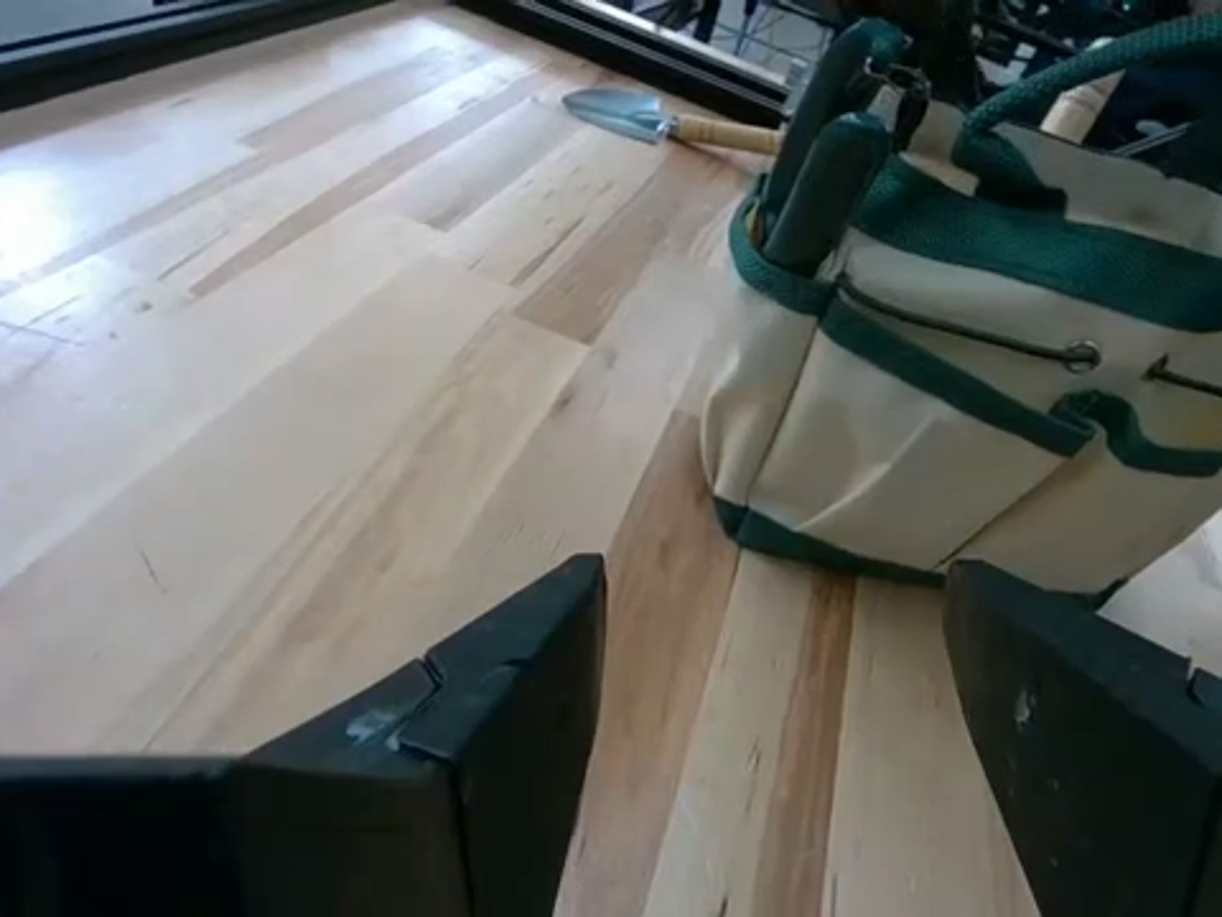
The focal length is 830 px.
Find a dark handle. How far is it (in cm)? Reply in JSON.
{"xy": [826, 154], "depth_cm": 20.9}
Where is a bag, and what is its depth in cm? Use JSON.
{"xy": [1032, 383], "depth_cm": 23.4}
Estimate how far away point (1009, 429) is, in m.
0.241
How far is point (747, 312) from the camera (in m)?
0.252
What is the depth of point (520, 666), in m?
0.073
